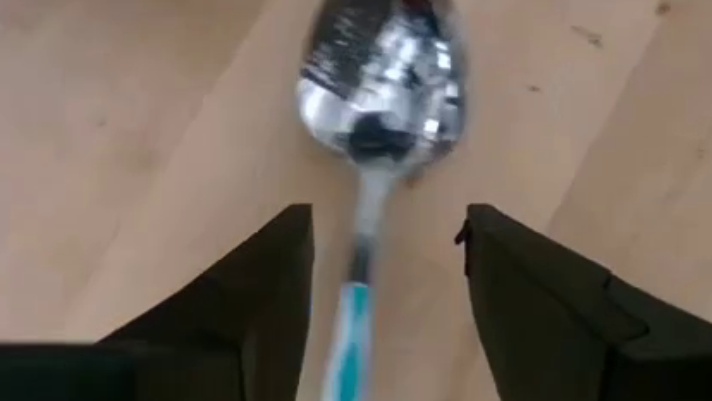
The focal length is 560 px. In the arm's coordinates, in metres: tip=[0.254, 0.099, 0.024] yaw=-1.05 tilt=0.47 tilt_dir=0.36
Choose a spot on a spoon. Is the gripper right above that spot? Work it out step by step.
Spoon: pixel (380, 80)
Spot straight below the gripper: (379, 225)
Gap right in the picture ≈ 0.000 m
Gap up in the picture ≈ 0.034 m
Picture right, in the arm's axes = (cos(yaw), sin(yaw)) = (cos(-1.05), sin(-1.05)) = (0.498, -0.867)
Picture up, in the arm's axes = (-sin(yaw), cos(yaw)) = (0.867, 0.498)
Move = gap right · picture right + gap up · picture up = 0.000 · (0.498, -0.867) + 0.034 · (0.867, 0.498) = (0.029, 0.017) m
Goal = tip + move = (0.254, 0.099) + (0.029, 0.017) = (0.283, 0.116) m
Length of the move = √(0.029² + 0.017²) = 0.034 m
Lined up (within 0.02 m)? 0.034 ≥ 0.02, so no
